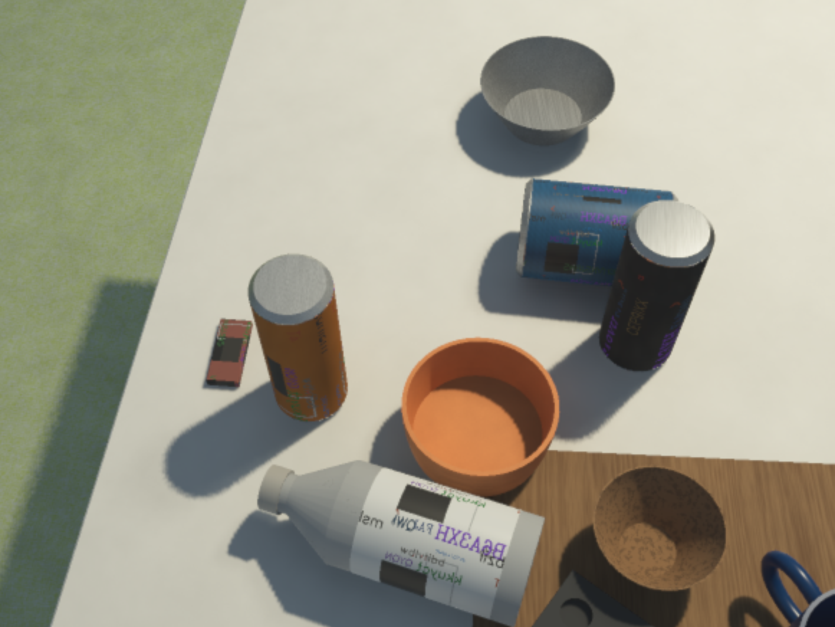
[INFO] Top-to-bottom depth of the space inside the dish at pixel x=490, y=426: 1.6in
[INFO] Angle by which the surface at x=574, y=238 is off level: 45°
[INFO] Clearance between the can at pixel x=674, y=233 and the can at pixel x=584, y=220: 0.2in
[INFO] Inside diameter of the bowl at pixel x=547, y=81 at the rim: 4.3in
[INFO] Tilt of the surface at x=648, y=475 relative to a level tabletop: 69°
